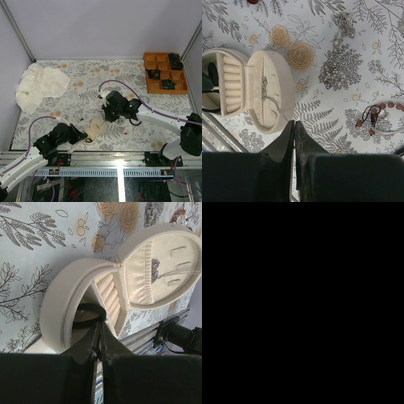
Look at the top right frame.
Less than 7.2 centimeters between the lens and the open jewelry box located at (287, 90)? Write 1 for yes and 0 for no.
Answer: 0
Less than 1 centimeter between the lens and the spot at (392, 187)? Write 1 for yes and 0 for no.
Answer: 0
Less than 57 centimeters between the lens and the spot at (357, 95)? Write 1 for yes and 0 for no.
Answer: 1
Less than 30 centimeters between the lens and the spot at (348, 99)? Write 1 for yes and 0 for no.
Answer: 1
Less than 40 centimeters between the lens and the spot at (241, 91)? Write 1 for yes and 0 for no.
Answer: 1
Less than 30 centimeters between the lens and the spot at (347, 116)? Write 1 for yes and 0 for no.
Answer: 1
